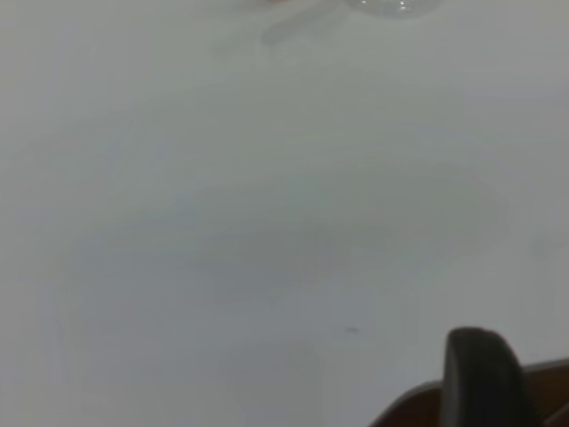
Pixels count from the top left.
Q: Distance between pixel (100, 265) and pixel (384, 234) please
Measure in millimeters. A rough figure will do. Answer in JSON.
A: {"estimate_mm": 168}
Q: How much is the distance from pixel (548, 223) to pixel (348, 401)? Measure in millimeters. A rough figure will do. Answer in JSON.
A: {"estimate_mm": 156}
Q: Q: distance between pixel (212, 280) and pixel (216, 206)? Measure in millimeters. A rough figure will do. Answer in JSON.
A: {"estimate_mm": 47}
Q: Can you tell how far pixel (348, 401) is from the camera? Measure in millimeters. A rough figure will do. Answer in JSON.
A: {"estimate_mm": 468}
Q: Is it more than 1000 millimeters from the camera to pixel (401, 210)? Answer in JSON.
A: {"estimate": false}
Q: What is the depth value of pixel (216, 206)? Measure in millimeters. A rough figure will do. Answer in JSON.
A: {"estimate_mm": 516}
Q: How far is pixel (548, 223) from me, looking through this camera? Measure in millimeters. A rough figure will do. Answer in JSON.
A: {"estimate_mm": 499}
Q: how far away is pixel (212, 280) from the camera in this shot
Measure in millimeters. A rough figure will do. Answer in JSON.
A: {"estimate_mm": 498}
